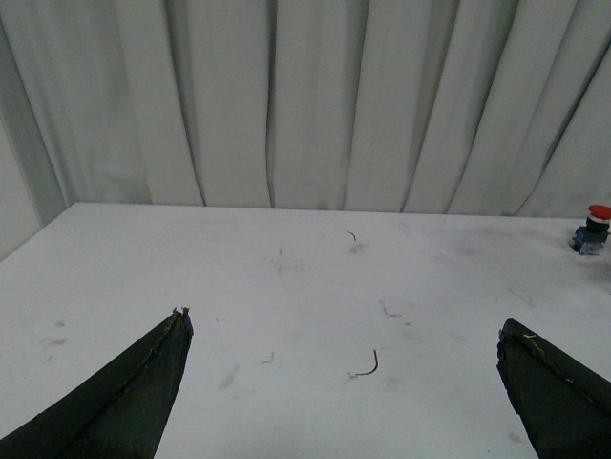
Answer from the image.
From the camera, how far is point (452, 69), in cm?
54.6cm.
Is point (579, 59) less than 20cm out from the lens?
No.
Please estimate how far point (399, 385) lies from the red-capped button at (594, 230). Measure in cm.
44.1cm.
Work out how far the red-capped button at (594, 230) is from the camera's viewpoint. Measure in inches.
23.2in.
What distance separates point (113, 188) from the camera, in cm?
69.0cm.
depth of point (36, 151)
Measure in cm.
60.7cm.
